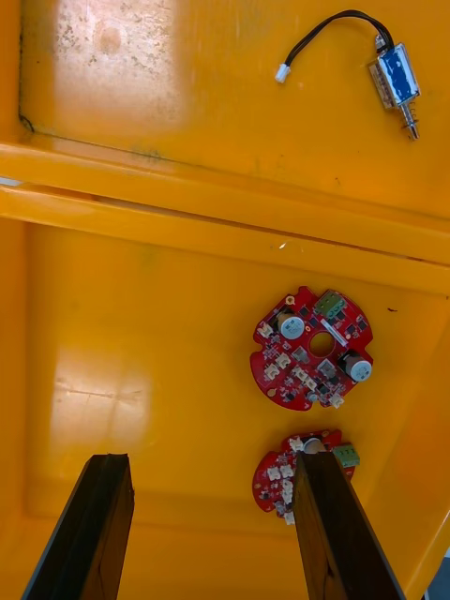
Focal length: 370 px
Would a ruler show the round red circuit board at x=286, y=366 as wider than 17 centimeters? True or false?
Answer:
False.
